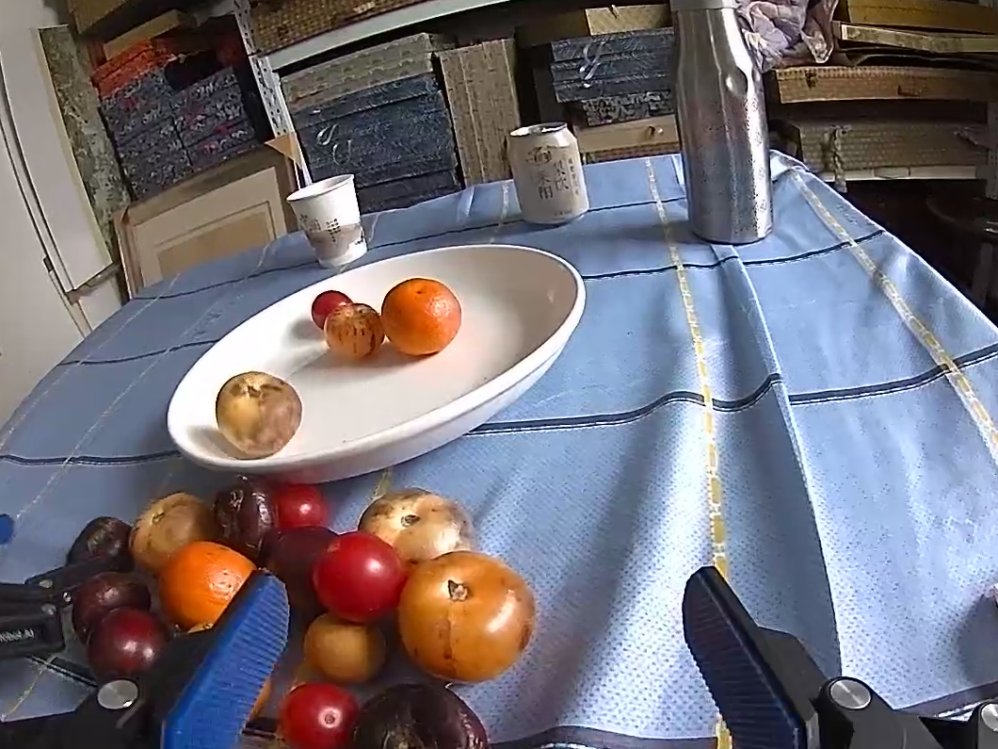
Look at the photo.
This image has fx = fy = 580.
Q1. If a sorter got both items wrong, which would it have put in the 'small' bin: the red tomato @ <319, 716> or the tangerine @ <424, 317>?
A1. The tangerine

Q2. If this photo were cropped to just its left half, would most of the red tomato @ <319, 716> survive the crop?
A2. Yes

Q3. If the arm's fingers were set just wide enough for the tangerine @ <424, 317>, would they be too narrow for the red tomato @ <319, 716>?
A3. No

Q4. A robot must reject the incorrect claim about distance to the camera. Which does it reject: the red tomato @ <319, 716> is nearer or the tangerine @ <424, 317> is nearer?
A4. The tangerine is nearer

